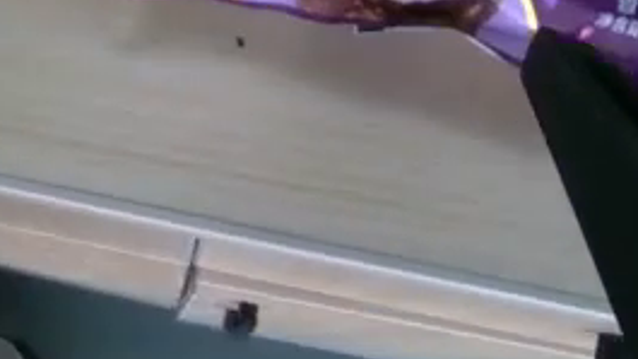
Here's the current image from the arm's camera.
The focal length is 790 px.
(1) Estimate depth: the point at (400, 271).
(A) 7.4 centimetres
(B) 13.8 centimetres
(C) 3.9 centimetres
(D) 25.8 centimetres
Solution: D
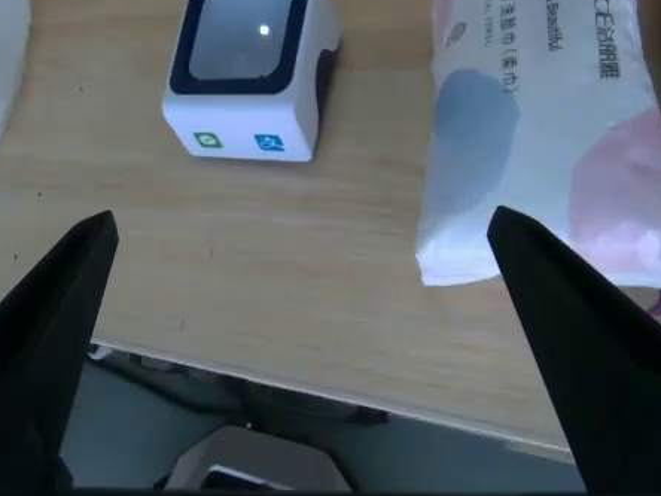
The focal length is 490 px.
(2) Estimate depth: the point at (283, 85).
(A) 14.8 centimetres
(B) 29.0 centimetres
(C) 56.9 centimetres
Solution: B
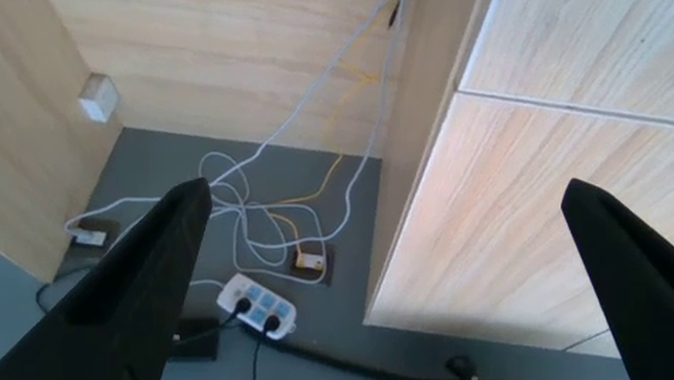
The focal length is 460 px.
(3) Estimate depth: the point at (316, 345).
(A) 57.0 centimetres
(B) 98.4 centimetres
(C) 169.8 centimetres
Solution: B
